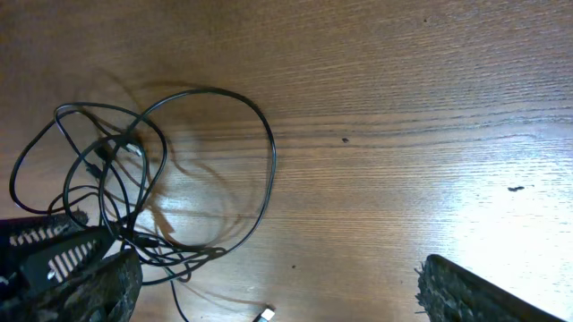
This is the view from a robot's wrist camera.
Prompt: Please compare pixel [188, 16] and pixel [478, 35] and say which is nearer to the camera.
1) pixel [188, 16] 2) pixel [478, 35]
Response: 2

Prompt: What's the depth to pixel [527, 228]?
1) 38 cm 2) 62 cm 3) 23 cm 4) 14 cm
Response: 3

Prompt: At what distance from the camera does pixel [507, 193] appear?
1) 35 cm 2) 23 cm
Response: 2

